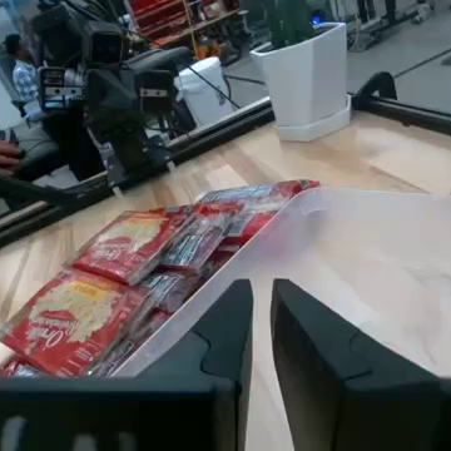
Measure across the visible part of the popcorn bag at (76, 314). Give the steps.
Real span ~ 9.8 cm
Opposite edges: (30, 362), (111, 280)
Apparent span = sqrt((111 - 30)**2 + (362 - 280)**2) = 115 px
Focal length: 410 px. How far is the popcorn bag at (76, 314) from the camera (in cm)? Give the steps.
Distance from the camera = focal length * real span / apparent span = 410 * 9.8 / 115 = 34.9 cm
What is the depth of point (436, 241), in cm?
33.0
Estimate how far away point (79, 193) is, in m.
0.727
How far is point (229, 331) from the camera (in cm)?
7.5
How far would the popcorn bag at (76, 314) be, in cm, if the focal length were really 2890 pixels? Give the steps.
Distance from the camera = focal length * real span / apparent span = 2890 * 9.8 / 115 = 246.3 cm
